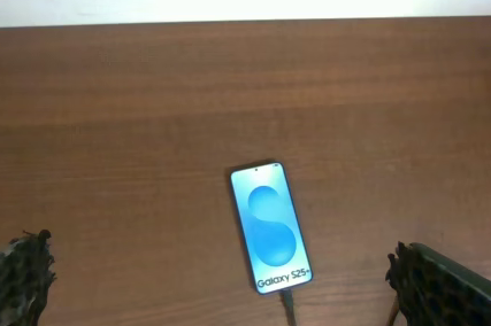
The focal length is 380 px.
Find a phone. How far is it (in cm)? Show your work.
Location: (273, 237)
Endpoints: (256, 166), (285, 287)
Span in the image = √((285 − 256)² + (287 − 166)²) = 124 px
Actual span ≈ 15.6 cm
Depth = focal length × actual span / span in the image = 380 × 15.6 / 124 = 47.8 cm
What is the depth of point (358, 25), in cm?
61.0
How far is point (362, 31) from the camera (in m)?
0.607
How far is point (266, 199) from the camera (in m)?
0.494
